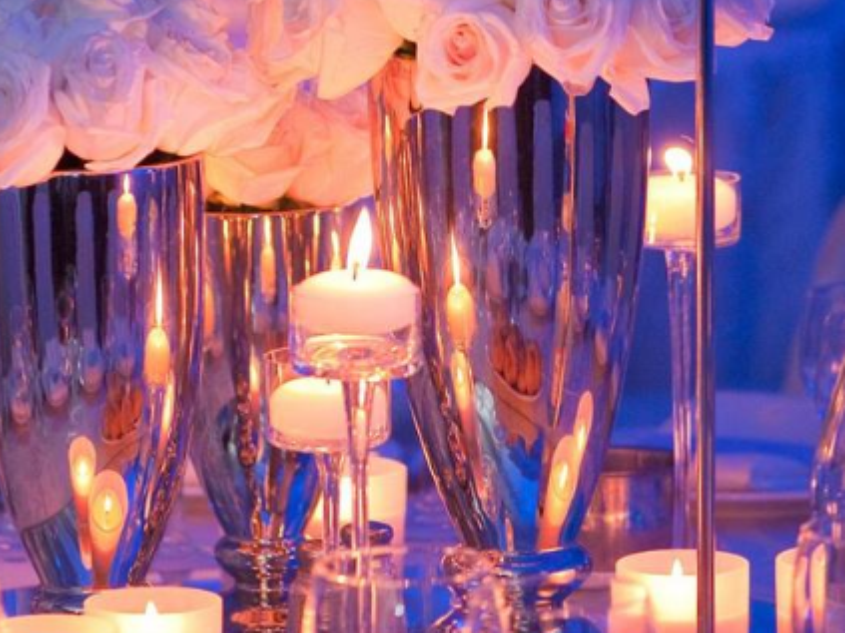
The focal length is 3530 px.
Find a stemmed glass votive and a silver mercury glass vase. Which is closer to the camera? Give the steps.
Stemmed glass votive: at (682, 306), depth ≈ 244.9 cm
Silver mercury glass vase: at (86, 362), depth ≈ 215.4 cm
Compare the depths: 215.4 < 244.9
Closer: silver mercury glass vase
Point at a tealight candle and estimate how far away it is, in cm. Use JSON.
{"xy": [354, 296], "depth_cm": 206.9}
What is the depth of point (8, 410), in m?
2.174
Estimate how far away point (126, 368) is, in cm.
216.0
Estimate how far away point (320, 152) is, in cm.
228.0
